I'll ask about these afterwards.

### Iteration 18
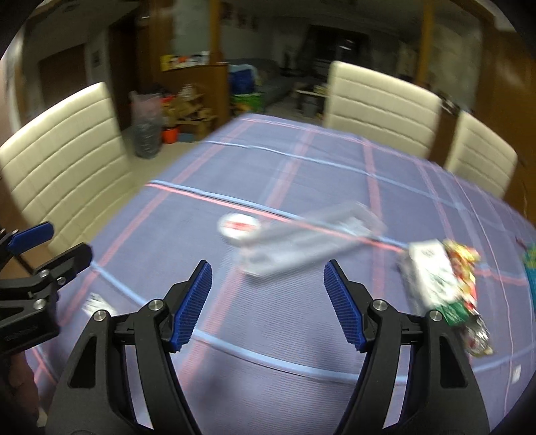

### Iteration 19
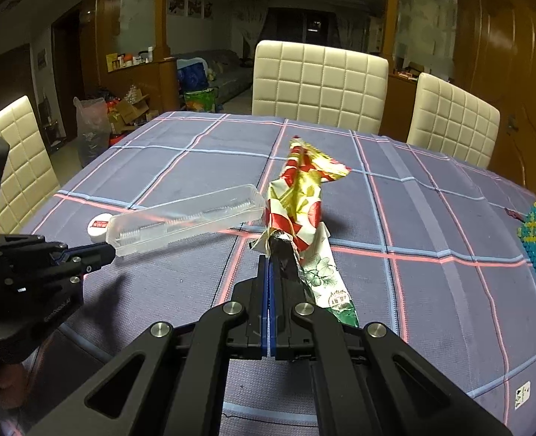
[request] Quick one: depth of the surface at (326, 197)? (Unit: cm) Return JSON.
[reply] {"estimate_cm": 28.7}
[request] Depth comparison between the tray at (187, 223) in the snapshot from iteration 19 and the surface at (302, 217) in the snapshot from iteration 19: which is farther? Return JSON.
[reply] {"estimate": "tray at (187, 223) in the snapshot from iteration 19"}
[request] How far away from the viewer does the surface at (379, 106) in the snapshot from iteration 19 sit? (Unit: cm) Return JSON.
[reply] {"estimate_cm": 55.2}
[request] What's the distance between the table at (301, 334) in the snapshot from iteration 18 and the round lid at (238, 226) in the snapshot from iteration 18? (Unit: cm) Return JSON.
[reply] {"estimate_cm": 13.3}
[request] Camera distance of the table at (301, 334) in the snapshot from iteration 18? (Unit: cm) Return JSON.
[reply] {"estimate_cm": 15.6}
